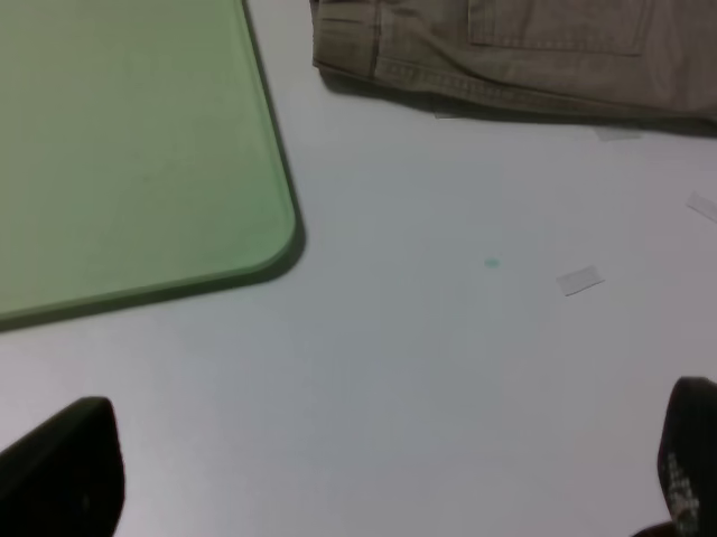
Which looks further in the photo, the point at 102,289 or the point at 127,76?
the point at 127,76

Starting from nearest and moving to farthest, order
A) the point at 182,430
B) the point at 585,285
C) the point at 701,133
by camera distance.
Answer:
the point at 182,430 < the point at 585,285 < the point at 701,133

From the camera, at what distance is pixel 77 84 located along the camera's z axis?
1.417 feet

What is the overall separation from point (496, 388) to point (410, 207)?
0.121 m

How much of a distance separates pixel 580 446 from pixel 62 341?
0.884ft

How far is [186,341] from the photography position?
1.180 ft

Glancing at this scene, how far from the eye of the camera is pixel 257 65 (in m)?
0.464

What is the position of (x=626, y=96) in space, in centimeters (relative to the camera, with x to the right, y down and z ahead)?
(17.4, -10.9, 44.6)

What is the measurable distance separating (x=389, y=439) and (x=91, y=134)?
0.253 meters

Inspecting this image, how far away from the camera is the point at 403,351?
0.364 metres

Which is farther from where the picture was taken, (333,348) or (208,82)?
(208,82)

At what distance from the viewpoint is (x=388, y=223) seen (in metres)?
0.406

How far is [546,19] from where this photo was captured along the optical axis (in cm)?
45.4

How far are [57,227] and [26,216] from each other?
19 millimetres

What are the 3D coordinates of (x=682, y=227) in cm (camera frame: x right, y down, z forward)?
(19.7, -2.2, 41.8)

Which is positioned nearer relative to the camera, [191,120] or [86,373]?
[86,373]

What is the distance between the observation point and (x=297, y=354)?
36.0 centimetres

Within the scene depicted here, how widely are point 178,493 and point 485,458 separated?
14.8 centimetres

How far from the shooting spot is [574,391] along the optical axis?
35.9 cm

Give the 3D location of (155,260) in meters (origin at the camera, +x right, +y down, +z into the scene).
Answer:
(-0.111, -0.002, 0.376)

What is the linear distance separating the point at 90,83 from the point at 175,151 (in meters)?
0.077

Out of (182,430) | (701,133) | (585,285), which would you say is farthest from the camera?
(701,133)

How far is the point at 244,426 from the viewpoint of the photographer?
338 millimetres
